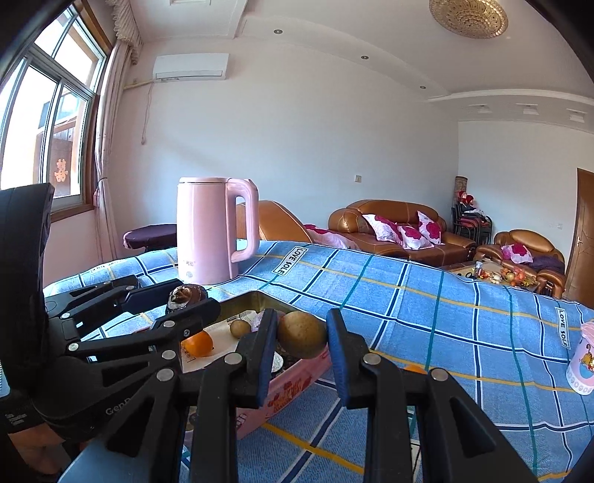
- I want to know how far the spot at (170,144) is from the camera.
- About 182 centimetres.
- Compared with the spot at (383,125), is the spot at (140,156) closer to the camera?
- Yep.
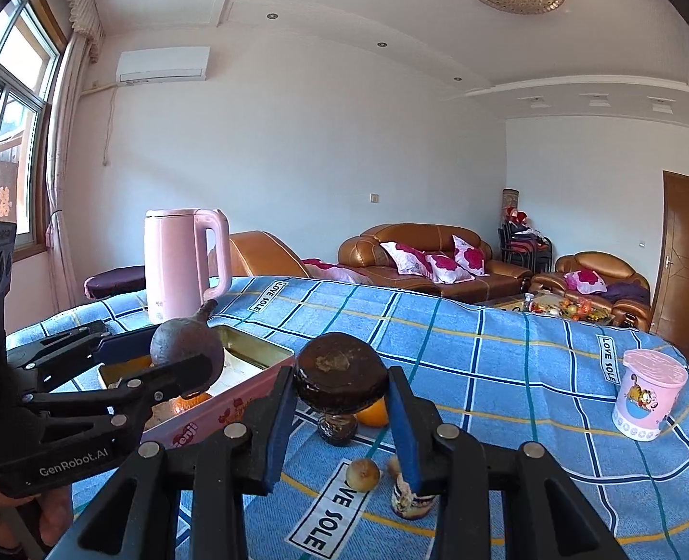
- I want to know how far the spot at (252,153) is from the camera.
- About 225 centimetres.
- Compared with the spot at (579,175), is the spot at (239,302) closer to the camera?
- Yep.
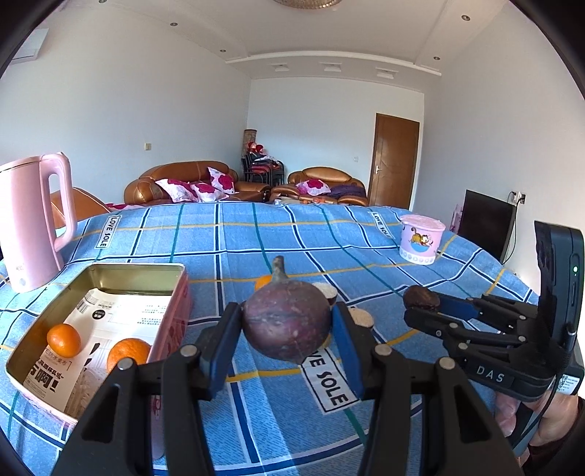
- I want to know how far the spot at (329,419) is from the camera.
- About 13 centimetres.
- Compared with the spot at (353,250), is the spot at (164,132) closer to the camera?
- Nope.
